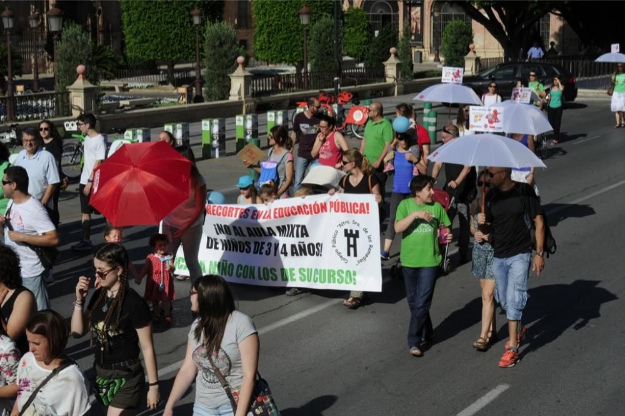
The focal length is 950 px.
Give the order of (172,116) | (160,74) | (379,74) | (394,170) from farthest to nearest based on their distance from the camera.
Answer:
(160,74) > (379,74) > (172,116) > (394,170)

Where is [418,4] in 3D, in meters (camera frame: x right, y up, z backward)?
(7.16, 13.75, -64.25)

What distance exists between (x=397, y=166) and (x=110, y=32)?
45.5 meters

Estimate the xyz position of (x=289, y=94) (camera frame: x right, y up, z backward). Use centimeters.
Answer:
(-80, 397, -3328)

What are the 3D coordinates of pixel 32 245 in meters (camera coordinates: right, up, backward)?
(-2.32, -0.31, -7.89)

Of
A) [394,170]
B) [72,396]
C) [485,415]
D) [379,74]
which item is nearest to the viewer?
[72,396]

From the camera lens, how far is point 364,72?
38.8 m

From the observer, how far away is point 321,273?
415 inches

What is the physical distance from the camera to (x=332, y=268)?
10445 millimetres

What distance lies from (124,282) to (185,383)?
0.81 meters

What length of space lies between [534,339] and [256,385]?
4546mm

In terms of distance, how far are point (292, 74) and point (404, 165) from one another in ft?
79.0

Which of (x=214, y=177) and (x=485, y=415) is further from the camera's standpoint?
(x=214, y=177)

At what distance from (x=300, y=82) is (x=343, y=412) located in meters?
28.8

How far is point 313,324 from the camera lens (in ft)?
32.1

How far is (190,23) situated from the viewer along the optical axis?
4494 centimetres

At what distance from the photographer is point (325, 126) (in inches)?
524

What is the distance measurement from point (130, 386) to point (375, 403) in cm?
246

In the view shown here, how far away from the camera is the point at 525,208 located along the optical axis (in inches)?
332

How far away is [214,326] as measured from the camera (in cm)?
543

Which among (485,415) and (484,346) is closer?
(485,415)

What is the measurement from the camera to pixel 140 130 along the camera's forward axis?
1962 centimetres

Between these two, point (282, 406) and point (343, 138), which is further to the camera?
point (343, 138)
